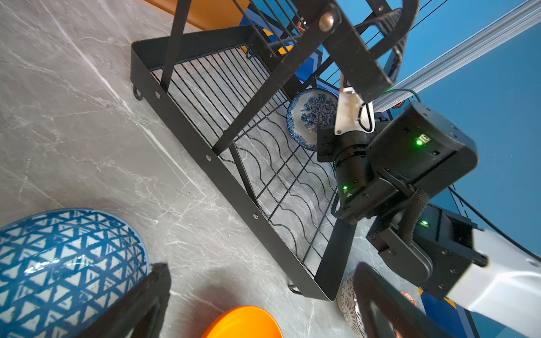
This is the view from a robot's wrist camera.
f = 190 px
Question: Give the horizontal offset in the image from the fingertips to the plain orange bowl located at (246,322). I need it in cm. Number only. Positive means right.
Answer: -1.8

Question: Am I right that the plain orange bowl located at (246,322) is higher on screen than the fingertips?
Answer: no

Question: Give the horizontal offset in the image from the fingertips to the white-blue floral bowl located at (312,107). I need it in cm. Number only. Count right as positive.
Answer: 10.5

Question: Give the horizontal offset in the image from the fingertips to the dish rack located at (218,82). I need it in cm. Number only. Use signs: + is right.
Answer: -8.3

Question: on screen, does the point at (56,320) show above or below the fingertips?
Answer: below

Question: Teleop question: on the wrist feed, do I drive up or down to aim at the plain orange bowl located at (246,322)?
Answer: down

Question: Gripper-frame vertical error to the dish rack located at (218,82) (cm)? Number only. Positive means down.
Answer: -5.8

